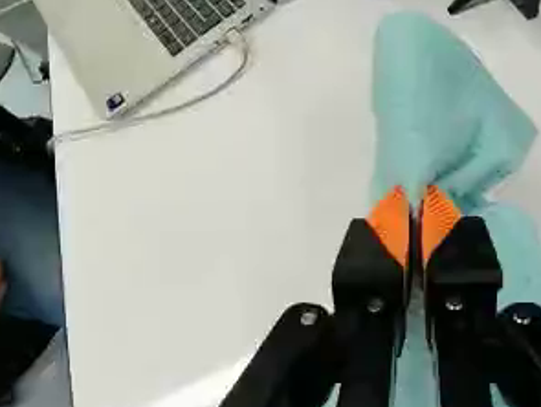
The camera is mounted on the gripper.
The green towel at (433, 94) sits 17cm from the camera.
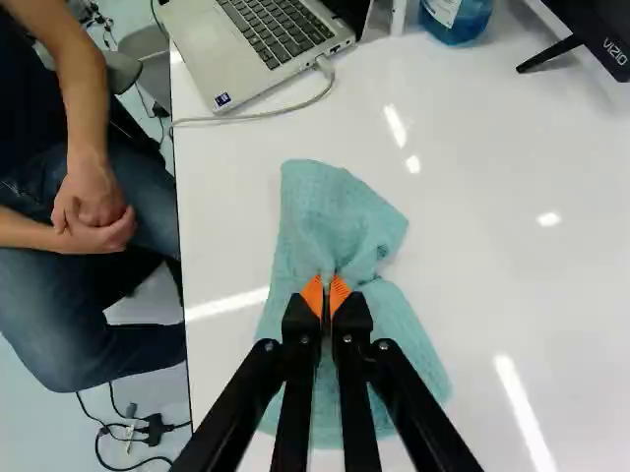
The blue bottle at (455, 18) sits 28cm from the camera.
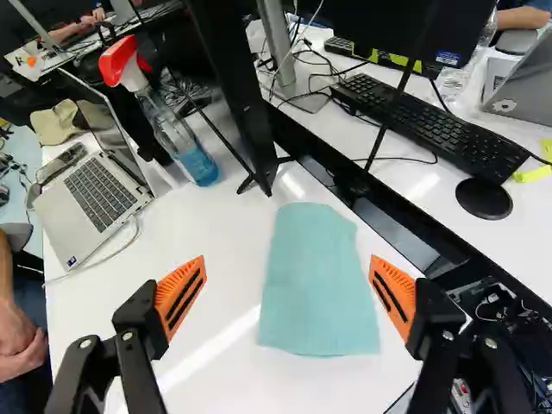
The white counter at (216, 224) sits 43cm from the camera.
